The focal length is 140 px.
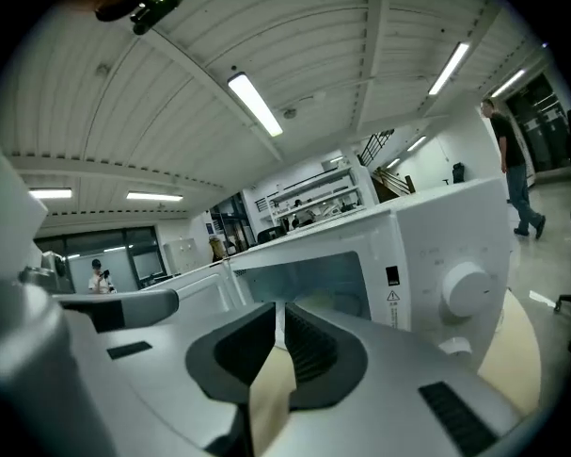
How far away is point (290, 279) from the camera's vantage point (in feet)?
1.597

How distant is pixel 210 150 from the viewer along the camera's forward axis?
2221mm

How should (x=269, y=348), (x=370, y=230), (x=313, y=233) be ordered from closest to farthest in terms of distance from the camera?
1. (x=269, y=348)
2. (x=370, y=230)
3. (x=313, y=233)

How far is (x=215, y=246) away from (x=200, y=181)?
2168 mm

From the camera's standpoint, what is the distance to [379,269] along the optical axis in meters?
0.131

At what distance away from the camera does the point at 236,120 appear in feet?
5.931

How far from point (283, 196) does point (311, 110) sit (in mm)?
1792

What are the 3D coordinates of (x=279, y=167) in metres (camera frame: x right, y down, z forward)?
(-0.138, -1.545, 3.442)

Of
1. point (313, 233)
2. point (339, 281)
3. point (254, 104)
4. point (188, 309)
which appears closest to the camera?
point (313, 233)

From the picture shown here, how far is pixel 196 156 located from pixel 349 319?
9.979ft

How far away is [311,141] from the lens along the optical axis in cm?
314.2

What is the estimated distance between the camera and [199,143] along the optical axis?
6.397 ft

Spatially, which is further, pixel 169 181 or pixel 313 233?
pixel 169 181

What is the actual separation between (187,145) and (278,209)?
7.082 ft

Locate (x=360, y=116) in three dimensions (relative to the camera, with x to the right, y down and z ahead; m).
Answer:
(1.549, -2.300, 2.313)

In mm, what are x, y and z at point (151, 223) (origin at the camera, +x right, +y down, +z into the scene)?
(-3927, -161, 3267)

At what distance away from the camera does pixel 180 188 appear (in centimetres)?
278.6

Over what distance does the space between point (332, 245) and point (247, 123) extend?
2.343 meters

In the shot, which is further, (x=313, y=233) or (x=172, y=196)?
(x=172, y=196)

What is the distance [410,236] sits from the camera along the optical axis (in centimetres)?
8.7

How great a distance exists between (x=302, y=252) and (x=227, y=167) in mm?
3414

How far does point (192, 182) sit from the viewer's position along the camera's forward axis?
111.21 inches

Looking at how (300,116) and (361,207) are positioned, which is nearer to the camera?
(300,116)
